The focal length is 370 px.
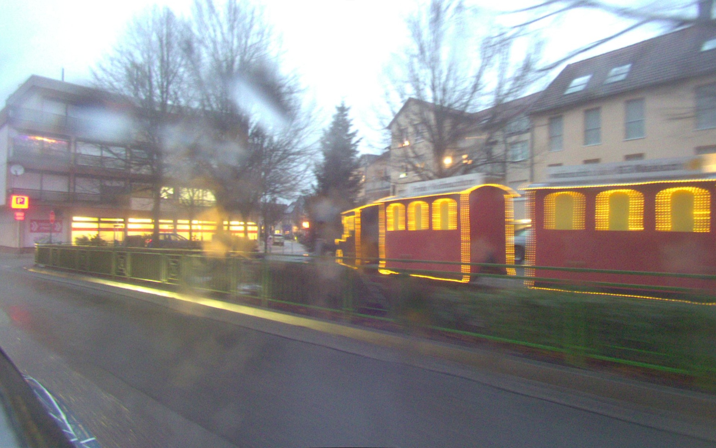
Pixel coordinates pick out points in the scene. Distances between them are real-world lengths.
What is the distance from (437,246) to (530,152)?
66.8 feet

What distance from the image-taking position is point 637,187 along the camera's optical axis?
628 centimetres

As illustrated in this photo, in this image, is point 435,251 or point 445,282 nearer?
point 435,251

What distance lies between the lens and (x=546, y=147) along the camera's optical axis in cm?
2312

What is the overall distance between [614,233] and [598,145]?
17.7 m

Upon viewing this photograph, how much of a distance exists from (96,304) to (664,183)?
1085 centimetres

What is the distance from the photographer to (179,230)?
1405 inches

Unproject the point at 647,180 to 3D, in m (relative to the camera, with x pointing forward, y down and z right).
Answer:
(6.46, -0.71, 5.13)

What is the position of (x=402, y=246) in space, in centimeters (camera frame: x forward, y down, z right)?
(953, 58, 127)

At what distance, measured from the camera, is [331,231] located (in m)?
18.8

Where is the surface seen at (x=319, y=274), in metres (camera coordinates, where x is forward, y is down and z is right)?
(6.33, 0.86, -0.56)

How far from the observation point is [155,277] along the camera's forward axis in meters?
9.64

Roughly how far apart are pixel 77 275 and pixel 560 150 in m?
24.7

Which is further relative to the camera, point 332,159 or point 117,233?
point 117,233

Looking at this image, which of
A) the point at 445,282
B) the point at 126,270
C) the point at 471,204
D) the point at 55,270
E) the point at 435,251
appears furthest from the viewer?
the point at 55,270

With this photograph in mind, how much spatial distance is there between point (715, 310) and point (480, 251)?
3749mm

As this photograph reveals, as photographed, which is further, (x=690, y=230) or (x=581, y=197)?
(x=581, y=197)

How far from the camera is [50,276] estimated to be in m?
13.2

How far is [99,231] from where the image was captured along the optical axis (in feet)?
105

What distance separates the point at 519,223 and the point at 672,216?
230cm

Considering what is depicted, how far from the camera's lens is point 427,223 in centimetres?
882

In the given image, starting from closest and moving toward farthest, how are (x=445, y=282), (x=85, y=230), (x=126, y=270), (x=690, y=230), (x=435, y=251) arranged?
(x=690, y=230) → (x=435, y=251) → (x=445, y=282) → (x=126, y=270) → (x=85, y=230)

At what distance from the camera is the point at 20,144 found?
2839 cm
